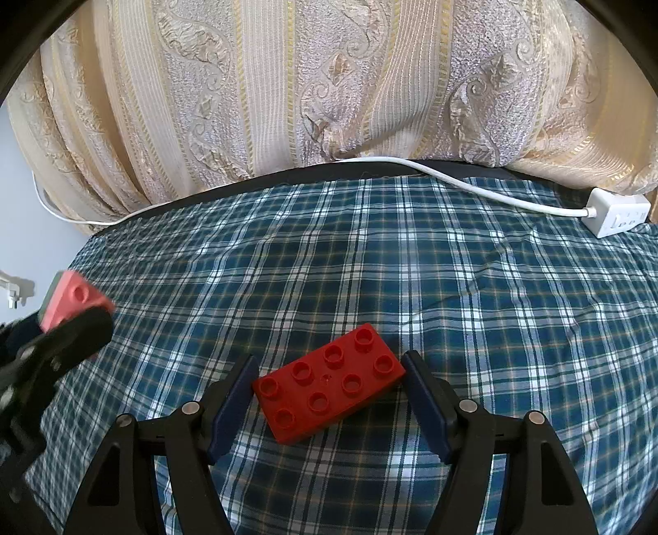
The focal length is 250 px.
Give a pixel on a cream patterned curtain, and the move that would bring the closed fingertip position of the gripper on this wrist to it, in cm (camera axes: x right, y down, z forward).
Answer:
(329, 81), offset (-0.2, -24.6, 6.3)

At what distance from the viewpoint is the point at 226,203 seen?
0.284 meters

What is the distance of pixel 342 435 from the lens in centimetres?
10.5

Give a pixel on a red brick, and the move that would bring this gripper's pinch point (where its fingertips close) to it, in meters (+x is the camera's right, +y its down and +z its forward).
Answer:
(329, 380), offset (-0.002, 0.002, -0.028)

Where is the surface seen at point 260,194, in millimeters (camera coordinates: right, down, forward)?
(-82, -111, 276)

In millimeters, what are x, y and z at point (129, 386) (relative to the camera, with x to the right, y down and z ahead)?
(-155, 75, 140)

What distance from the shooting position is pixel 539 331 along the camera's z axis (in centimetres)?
11.2

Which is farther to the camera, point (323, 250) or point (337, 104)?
point (337, 104)

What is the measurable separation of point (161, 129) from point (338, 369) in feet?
1.201

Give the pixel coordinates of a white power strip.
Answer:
(617, 213)

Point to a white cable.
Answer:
(470, 188)

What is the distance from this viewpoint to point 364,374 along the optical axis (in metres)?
0.102

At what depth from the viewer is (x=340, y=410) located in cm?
9.4

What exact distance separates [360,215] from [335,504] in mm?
204

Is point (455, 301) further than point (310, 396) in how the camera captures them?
Yes

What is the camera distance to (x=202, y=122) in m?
0.239

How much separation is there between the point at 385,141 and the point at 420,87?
88 mm

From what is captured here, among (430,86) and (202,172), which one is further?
(202,172)

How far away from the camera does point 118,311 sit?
0.200m

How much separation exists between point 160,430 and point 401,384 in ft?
0.351

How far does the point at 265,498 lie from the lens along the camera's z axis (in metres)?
0.087
